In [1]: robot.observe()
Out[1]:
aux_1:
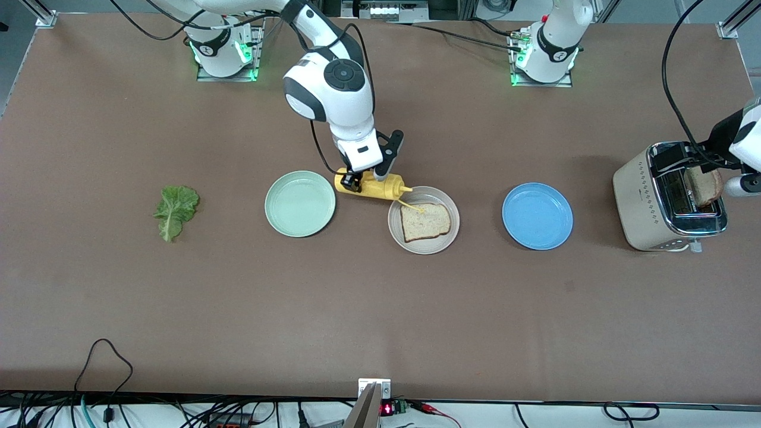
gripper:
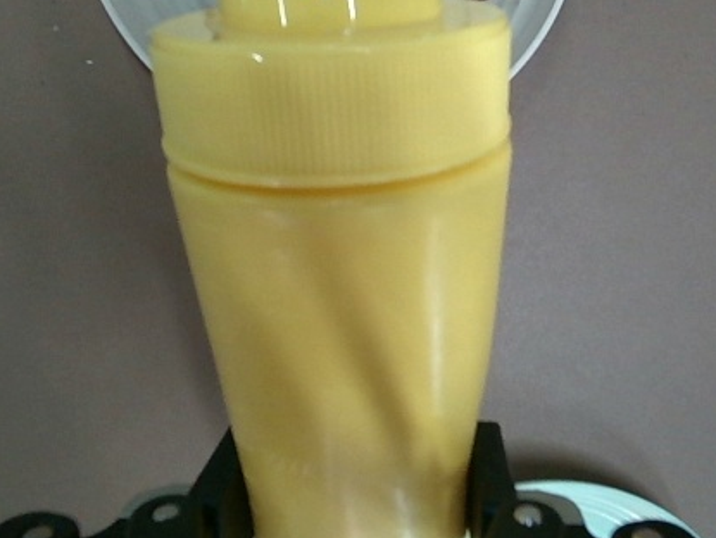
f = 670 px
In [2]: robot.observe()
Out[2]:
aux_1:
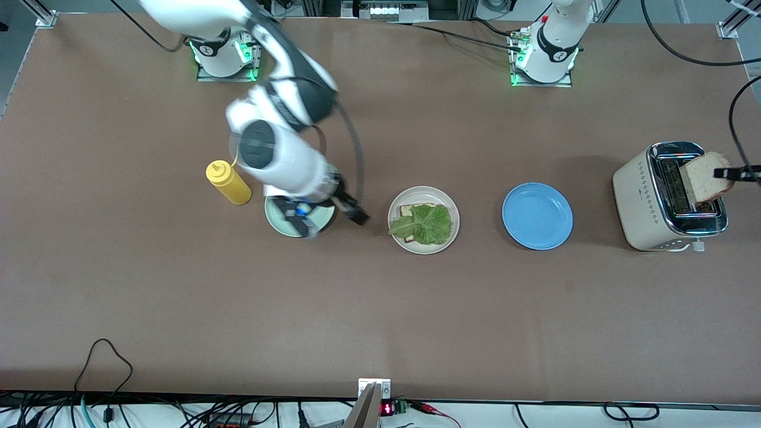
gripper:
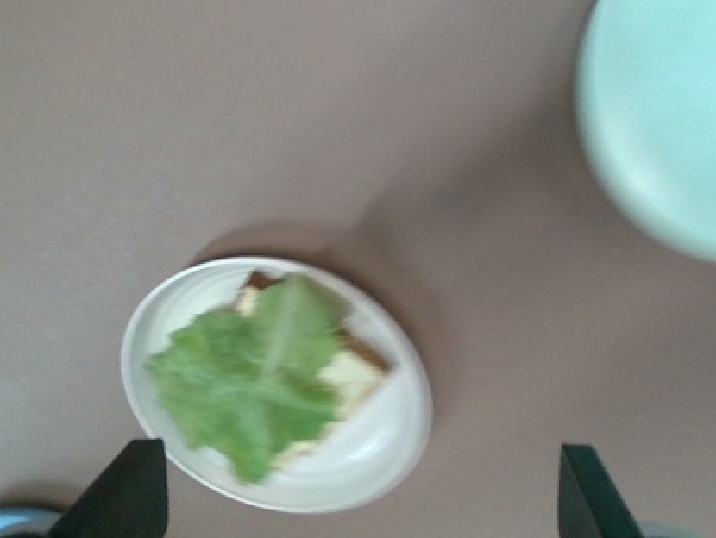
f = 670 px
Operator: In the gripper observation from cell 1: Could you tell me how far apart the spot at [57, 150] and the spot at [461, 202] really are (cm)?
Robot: Roughly 23.7 centimeters
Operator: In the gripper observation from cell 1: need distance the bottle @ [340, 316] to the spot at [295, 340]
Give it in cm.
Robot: Roughly 0.9 centimeters
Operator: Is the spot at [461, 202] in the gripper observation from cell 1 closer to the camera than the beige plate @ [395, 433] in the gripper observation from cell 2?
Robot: Yes
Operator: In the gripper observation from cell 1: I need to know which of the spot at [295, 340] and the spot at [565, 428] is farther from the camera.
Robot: The spot at [565, 428]
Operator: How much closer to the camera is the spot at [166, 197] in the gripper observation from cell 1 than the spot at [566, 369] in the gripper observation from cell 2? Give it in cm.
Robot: 12.0 centimeters
